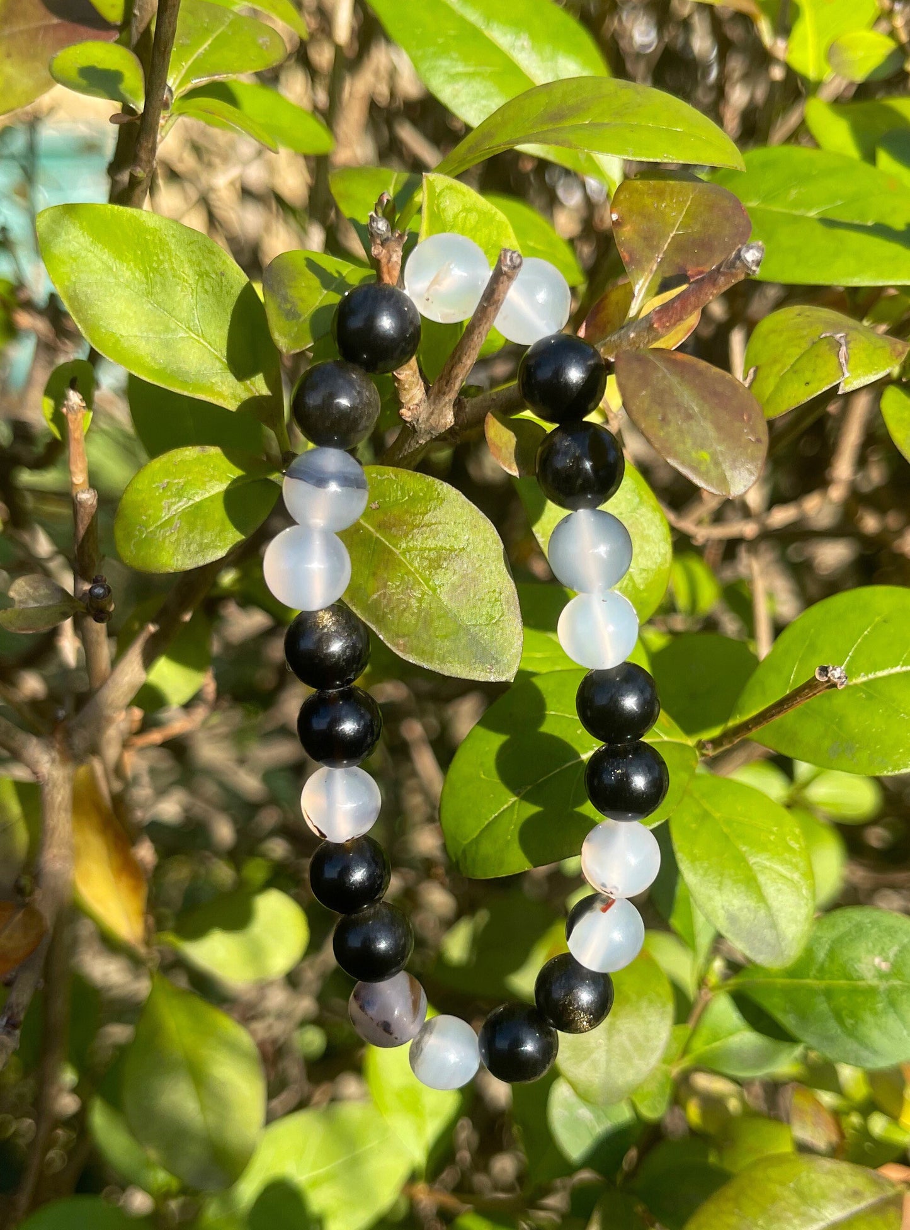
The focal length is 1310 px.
What's the biggest dimension of the beaded bracelet at pixel (356, 715)?
A: 0.056 meters B: 0.081 meters

B

depth of the green leaf at pixel (599, 126)
A: 0.027 meters B: 0.044 meters C: 0.119 meters D: 0.072 meters

C

Measured side to side, is the beaded bracelet at pixel (356, 715) larger than 0.08 meters?
A: No B: Yes

A

For a two-finger grasp, how wide is the young green leaf at pixel (534, 779)?
A: 0.018 meters B: 0.030 meters

A

